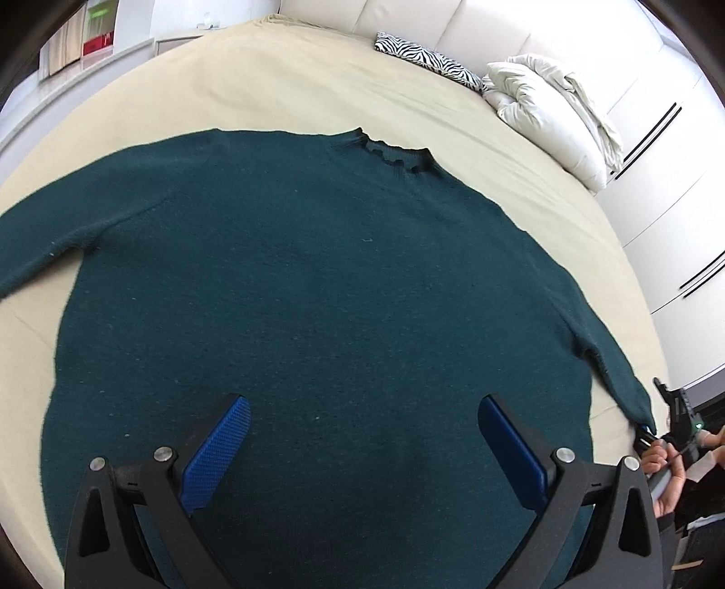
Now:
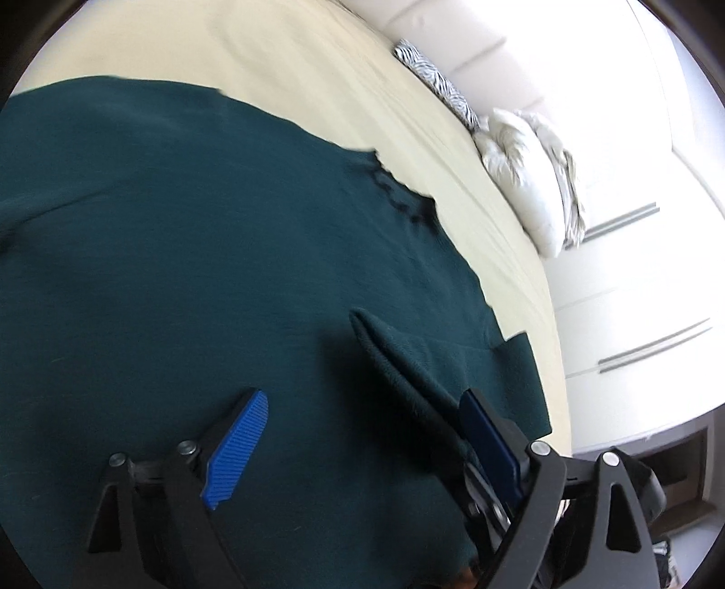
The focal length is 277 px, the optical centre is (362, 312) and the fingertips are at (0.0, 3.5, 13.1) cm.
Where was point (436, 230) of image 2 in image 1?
[438, 173]
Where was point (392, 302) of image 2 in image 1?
[404, 234]
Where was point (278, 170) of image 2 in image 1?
[276, 163]
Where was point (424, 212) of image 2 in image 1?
[424, 162]
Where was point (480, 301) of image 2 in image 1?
[509, 226]
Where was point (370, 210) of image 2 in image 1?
[367, 172]
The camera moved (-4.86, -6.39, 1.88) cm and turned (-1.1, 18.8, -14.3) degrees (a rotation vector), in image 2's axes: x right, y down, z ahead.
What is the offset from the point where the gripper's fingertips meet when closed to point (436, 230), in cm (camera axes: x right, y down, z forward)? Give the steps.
Match in image 1: (438, 173)
Lens distortion: too large to triangulate
Estimated depth ≈ 29.9 cm
Right of the camera ≈ 8.4 cm
Down from the camera ≈ -9.4 cm
Offset = (right, down, depth) − fingertips = (8.4, -9.4, 29.9) − (0.0, 3.5, 13.1) = (8.4, -12.9, 16.8) cm
Between the fingers? no
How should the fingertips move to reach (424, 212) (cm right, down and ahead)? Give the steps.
Match in image 1: (424, 162)
Lens distortion: too large to triangulate
Estimated depth ≈ 29.2 cm
Right of the camera ≈ 7.0 cm
Down from the camera ≈ -11.3 cm
Offset = (right, down, depth) − fingertips = (7.0, -11.3, 29.2) − (0.0, 3.5, 13.1) = (7.0, -14.8, 16.1) cm
Between the fingers? no
